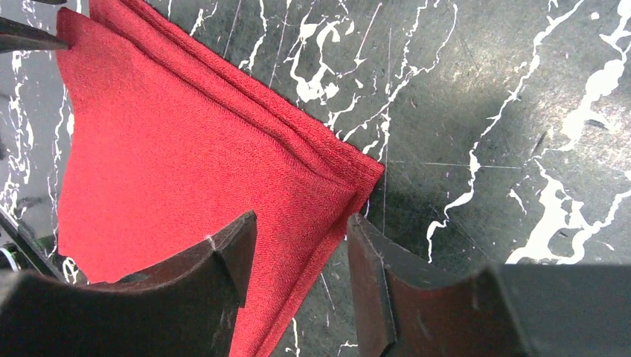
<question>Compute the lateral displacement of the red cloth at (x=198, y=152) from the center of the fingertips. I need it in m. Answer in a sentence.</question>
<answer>The lateral offset of the red cloth at (x=198, y=152) from the gripper fingertips is 0.068 m to the left.</answer>
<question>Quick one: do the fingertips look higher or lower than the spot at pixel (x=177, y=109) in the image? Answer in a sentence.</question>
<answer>The fingertips are lower in the image.</answer>
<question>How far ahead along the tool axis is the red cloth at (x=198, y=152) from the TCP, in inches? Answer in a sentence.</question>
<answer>To be level with the red cloth at (x=198, y=152), the gripper must still advance 2.7 in.</answer>
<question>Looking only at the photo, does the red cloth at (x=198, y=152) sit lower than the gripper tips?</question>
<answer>No.</answer>
